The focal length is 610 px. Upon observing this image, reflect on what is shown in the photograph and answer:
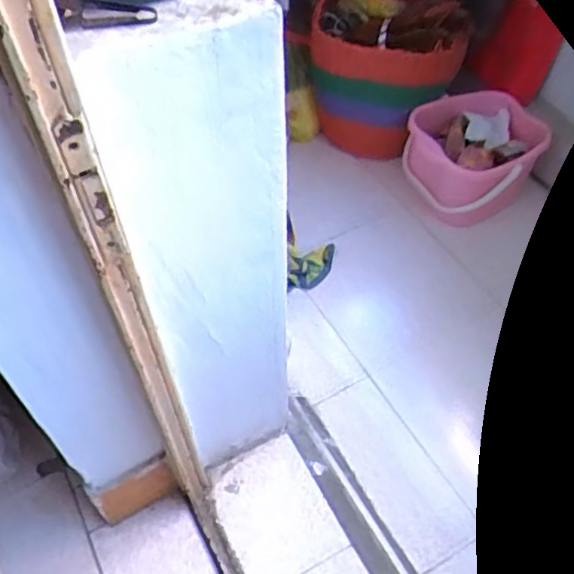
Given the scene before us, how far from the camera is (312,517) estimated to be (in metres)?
1.141

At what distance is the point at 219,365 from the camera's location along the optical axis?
955mm

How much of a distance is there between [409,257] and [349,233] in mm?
168

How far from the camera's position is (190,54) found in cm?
53.6

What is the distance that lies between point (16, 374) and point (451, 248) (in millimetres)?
1152

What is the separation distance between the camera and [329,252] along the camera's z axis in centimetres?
155.7

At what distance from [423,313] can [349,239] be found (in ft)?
0.894

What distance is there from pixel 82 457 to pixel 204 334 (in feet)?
0.868

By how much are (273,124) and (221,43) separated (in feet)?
0.403

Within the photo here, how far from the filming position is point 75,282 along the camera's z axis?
0.653 m

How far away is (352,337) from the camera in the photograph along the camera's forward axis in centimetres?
150.3

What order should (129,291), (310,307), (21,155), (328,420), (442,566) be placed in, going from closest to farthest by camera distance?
(21,155), (129,291), (442,566), (328,420), (310,307)

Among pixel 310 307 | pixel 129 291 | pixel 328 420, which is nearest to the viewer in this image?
pixel 129 291

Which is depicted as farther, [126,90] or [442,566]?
[442,566]

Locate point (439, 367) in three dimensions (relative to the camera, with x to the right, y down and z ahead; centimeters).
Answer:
(37.1, 19.5, 147.7)

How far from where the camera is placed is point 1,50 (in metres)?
0.416

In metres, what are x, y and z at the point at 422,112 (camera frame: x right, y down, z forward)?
(0.370, -0.477, 1.659)

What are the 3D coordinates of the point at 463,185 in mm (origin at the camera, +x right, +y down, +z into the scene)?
(460, -264, 1580)

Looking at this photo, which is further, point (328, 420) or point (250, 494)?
point (328, 420)

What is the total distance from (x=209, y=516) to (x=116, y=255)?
0.696 metres

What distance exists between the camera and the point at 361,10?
1.599 metres

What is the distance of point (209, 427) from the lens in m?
1.065

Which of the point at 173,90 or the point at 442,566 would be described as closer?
the point at 173,90
